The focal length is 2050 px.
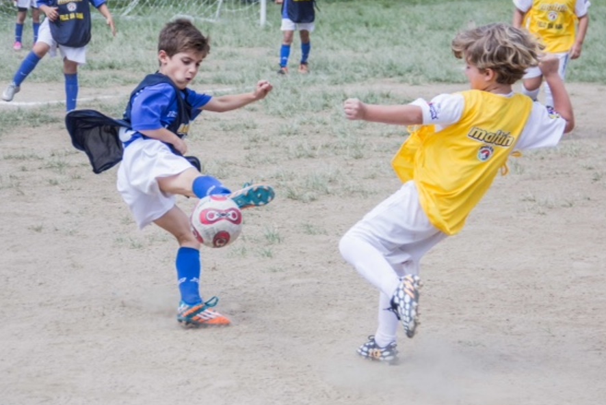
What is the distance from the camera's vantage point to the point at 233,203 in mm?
8584

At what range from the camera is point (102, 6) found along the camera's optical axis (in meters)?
19.6

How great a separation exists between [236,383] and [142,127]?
156cm

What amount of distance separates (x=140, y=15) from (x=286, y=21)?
10029 millimetres

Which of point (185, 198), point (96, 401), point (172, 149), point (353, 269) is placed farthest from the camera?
point (185, 198)

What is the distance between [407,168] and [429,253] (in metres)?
3.60

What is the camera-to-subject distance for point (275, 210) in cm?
1375

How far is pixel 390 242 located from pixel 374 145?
9.37 meters

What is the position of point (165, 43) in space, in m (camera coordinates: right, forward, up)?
(-0.64, 9.55, 0.74)

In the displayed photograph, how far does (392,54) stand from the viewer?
27.3 meters

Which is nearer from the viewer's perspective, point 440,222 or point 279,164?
point 440,222

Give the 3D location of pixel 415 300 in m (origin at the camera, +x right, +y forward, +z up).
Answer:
(0.41, 7.45, -0.36)

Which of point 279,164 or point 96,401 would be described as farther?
point 279,164

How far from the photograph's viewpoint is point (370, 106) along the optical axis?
7591 millimetres

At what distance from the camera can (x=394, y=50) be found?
93.1 feet

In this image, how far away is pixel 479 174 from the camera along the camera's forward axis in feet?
26.5

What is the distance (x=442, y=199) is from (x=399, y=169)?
1.63 ft

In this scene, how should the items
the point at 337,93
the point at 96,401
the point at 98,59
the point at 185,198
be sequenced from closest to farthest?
the point at 96,401, the point at 185,198, the point at 337,93, the point at 98,59

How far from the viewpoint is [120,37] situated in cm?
2994

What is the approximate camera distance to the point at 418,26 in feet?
110

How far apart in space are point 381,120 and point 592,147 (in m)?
10.2

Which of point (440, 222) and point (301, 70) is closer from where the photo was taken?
point (440, 222)

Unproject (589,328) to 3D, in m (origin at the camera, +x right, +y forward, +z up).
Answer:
(1.34, 9.55, -0.59)
